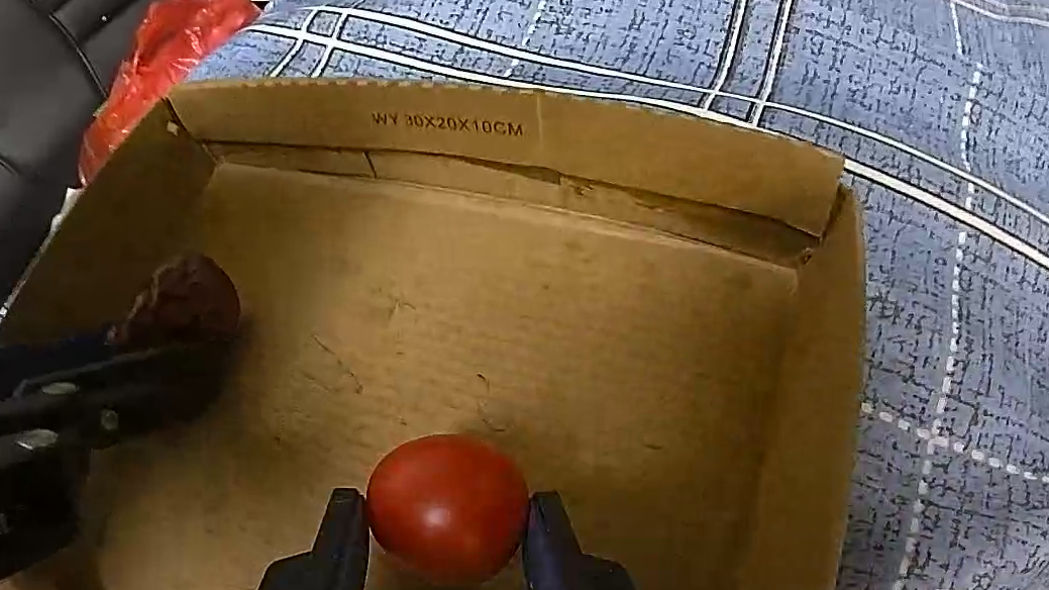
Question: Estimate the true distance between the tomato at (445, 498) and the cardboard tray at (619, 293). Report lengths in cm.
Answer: 7.1 centimetres.

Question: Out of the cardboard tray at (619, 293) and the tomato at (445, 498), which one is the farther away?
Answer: The cardboard tray.

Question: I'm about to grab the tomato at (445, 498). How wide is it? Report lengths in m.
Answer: 0.030 metres.

